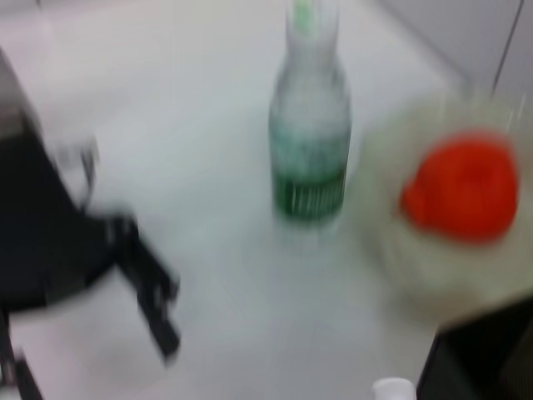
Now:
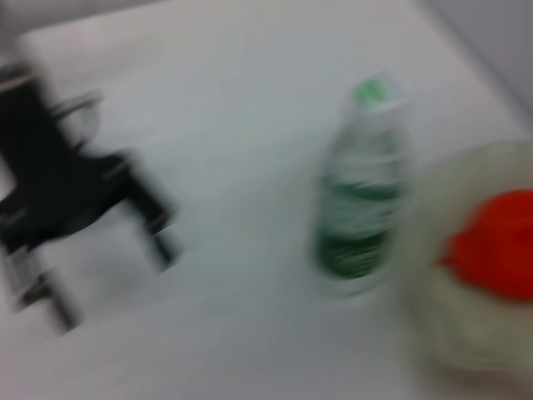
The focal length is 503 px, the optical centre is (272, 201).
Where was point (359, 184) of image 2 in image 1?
[307, 124]
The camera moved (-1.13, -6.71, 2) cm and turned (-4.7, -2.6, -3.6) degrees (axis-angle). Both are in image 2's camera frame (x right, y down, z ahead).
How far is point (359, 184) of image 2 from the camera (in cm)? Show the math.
In image 1: (307, 124)
Lens distortion: small
Corrected for the turn = (307, 124) rotated by (4.7, 2.6, 3.6) degrees = (337, 84)
Disparity in y = 84 - 184 = -100 px
Pixels from centre = 84 - 201 = -117 px
Depth = (focal length × move down - pixels from centre × move ahead) / disparity = (503 × (-6.71) - (-117) × 2) / (-100) = (-3375.13 - (-234)) / (-100) = -3141.13 / (-100) = 31.4 cm
